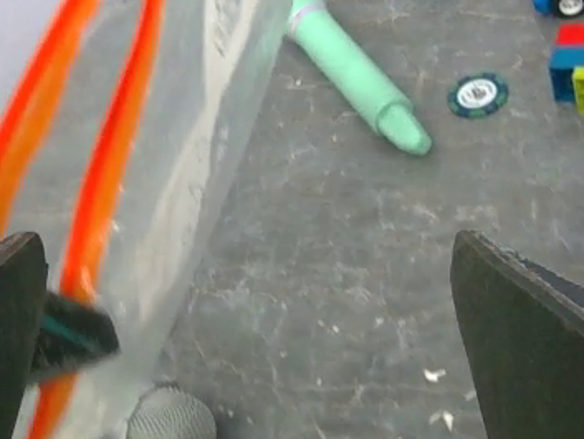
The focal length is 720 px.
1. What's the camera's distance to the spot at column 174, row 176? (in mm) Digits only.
220
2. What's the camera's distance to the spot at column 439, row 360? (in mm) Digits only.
390
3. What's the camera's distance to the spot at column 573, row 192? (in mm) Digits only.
417
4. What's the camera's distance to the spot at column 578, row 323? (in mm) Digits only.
98
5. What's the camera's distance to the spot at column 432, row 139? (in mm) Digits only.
482
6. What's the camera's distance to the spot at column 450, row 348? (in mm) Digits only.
392
